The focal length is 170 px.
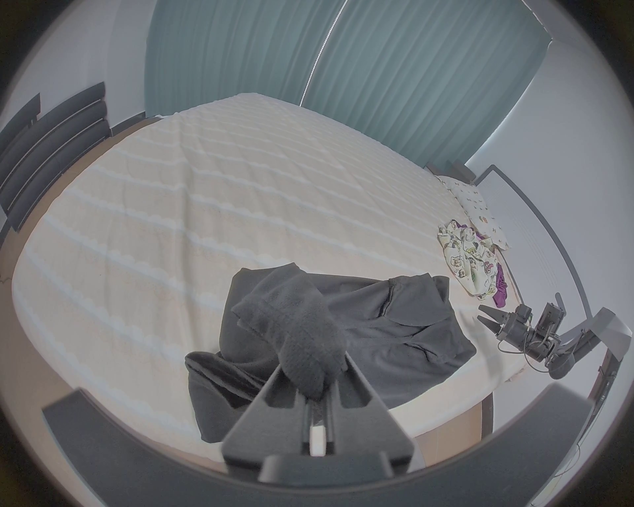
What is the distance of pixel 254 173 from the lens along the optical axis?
328 mm

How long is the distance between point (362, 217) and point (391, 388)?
333mm

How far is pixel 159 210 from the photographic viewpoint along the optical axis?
0.667 feet

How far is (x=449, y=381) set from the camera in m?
0.22

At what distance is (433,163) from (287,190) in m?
1.87

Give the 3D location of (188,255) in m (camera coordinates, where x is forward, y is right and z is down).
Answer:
(0.191, -0.164, 0.003)

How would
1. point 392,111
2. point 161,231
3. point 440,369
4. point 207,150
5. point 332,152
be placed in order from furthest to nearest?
1. point 392,111
2. point 332,152
3. point 207,150
4. point 440,369
5. point 161,231

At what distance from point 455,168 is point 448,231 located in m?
1.41

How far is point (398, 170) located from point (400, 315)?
2.534 ft

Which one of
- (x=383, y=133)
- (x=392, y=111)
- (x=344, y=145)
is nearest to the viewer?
(x=344, y=145)

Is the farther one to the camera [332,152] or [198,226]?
[332,152]

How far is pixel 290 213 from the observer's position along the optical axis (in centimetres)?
30.1

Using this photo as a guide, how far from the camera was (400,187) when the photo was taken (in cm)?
61.5

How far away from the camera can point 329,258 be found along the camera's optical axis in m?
0.28

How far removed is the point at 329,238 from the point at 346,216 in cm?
8.8

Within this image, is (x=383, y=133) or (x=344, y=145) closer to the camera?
(x=344, y=145)

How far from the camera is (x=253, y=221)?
0.26 meters

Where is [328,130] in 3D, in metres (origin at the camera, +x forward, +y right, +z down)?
(0.717, 0.064, -0.590)

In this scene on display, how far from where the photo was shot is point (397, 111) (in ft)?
3.51

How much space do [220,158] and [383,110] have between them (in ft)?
4.74

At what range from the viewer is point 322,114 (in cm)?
116.8

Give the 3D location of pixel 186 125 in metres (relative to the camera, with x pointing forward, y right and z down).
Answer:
(0.361, -0.385, -0.385)

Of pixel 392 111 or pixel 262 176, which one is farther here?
pixel 392 111
